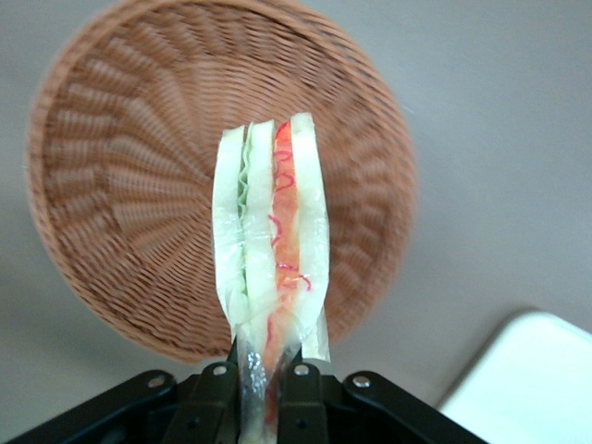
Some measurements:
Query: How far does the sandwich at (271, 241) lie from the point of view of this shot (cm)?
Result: 14.6 cm.
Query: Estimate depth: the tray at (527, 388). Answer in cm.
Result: 36.3 cm.
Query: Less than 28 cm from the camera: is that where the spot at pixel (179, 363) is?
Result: Nope.
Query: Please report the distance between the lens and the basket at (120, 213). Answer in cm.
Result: 32.1 cm.
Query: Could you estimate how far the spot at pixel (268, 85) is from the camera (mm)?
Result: 284 mm.
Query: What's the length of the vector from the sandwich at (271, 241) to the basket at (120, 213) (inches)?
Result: 9.1 in.
